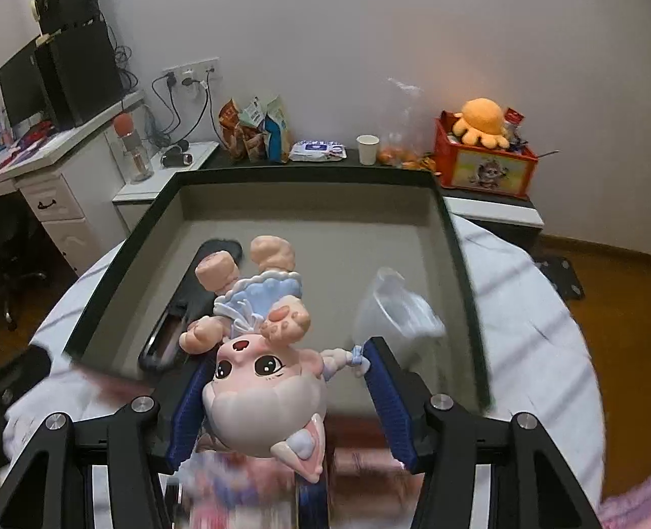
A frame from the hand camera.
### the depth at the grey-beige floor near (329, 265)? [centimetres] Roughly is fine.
29 cm

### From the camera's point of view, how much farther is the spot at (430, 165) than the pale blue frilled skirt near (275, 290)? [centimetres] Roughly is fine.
90 cm

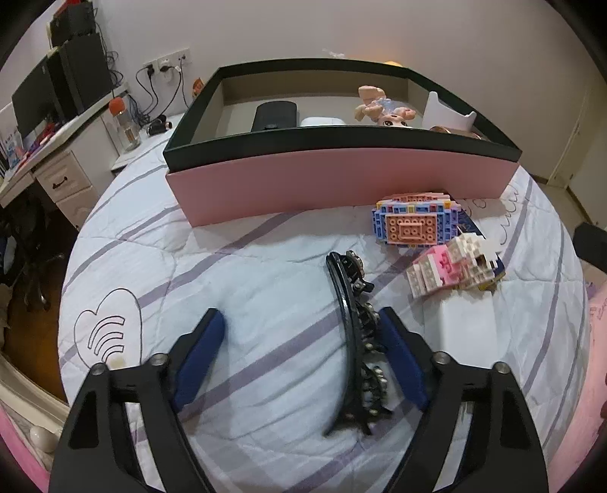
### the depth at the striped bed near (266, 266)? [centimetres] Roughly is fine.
13 cm

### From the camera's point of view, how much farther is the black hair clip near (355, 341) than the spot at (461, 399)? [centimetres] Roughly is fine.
5 cm

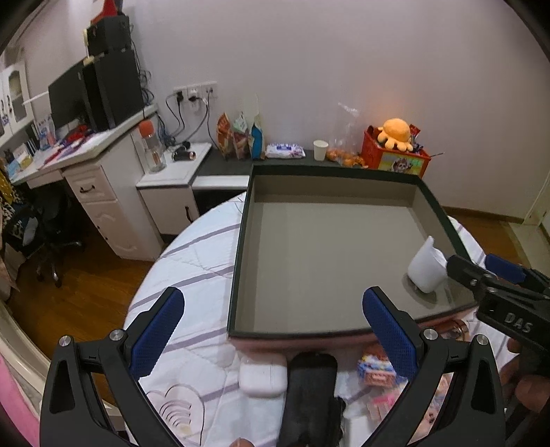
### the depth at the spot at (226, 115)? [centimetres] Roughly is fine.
101 cm

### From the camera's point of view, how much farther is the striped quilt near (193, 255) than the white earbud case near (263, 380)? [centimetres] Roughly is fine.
11 cm

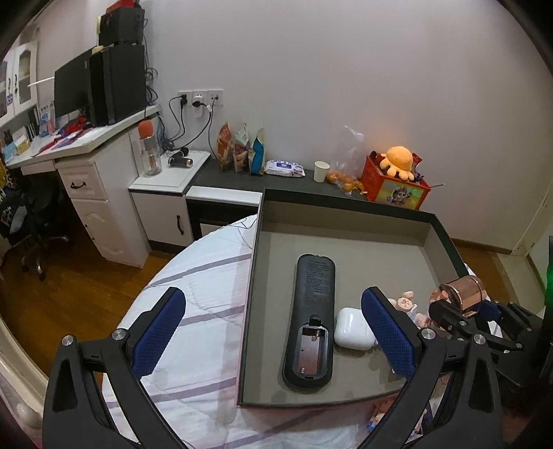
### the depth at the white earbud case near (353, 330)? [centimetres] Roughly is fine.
17 cm

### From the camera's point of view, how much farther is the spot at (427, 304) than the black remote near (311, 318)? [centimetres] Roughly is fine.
3 cm

